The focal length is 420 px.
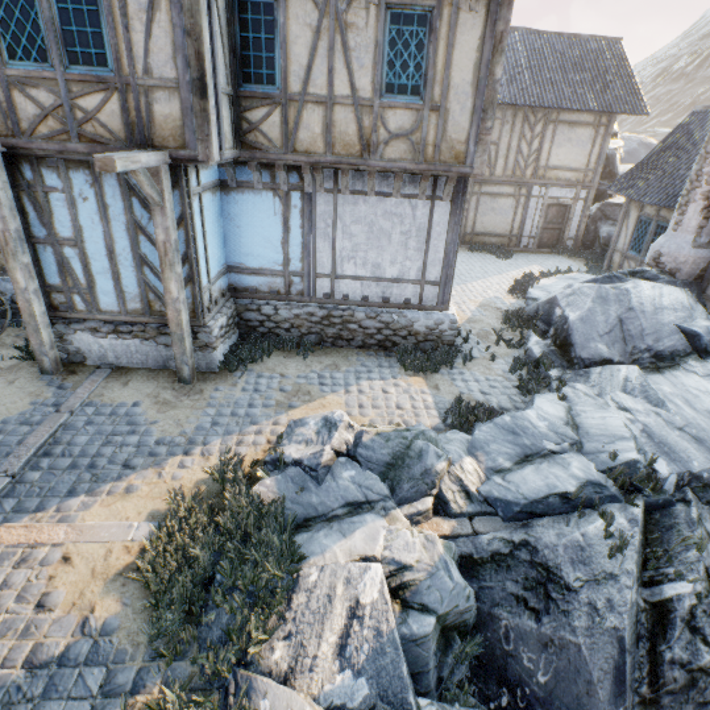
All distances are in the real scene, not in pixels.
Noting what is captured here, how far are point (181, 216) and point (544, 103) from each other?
600 inches

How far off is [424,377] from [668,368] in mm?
5698

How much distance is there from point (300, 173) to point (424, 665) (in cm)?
796

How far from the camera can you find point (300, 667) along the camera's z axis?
4089mm

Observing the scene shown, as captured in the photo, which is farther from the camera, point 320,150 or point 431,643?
point 320,150

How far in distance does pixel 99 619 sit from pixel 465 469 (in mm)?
4625

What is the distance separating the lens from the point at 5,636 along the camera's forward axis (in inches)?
172

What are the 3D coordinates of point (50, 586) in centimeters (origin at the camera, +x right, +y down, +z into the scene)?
(-325, 247, 479)

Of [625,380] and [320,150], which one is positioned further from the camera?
[625,380]

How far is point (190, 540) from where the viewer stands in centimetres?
508

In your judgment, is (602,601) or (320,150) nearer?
(602,601)

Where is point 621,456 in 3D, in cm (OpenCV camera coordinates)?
(409, 154, 639)

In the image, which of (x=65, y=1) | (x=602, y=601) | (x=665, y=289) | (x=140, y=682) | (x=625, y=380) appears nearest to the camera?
(x=140, y=682)

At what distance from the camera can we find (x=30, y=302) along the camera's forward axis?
24.9 feet

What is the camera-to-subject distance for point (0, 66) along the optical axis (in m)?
6.09

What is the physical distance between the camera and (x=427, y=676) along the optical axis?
4.40 metres

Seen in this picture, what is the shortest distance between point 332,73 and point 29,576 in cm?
807

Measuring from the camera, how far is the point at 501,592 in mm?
5115

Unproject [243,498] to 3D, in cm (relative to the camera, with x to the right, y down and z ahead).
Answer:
(-134, 172, 527)

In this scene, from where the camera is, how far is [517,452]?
6576mm

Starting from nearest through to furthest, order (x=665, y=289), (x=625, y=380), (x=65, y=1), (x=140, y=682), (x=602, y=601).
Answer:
(x=140, y=682) → (x=602, y=601) → (x=65, y=1) → (x=625, y=380) → (x=665, y=289)

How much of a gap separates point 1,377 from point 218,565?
6.53 metres

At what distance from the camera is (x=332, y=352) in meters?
9.64
